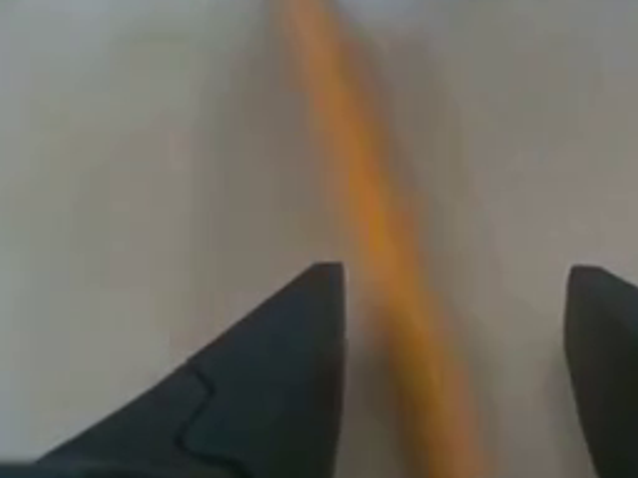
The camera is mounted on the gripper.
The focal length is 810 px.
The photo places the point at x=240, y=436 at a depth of 6.3 cm.
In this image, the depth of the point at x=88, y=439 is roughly 6.3 cm.
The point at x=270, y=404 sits 6.8 cm from the camera.
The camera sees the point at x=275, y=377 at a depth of 7.3 cm.
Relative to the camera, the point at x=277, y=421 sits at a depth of 6.8 cm.
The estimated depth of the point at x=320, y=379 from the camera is 8.4 cm.
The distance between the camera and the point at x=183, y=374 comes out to 7.4 cm.
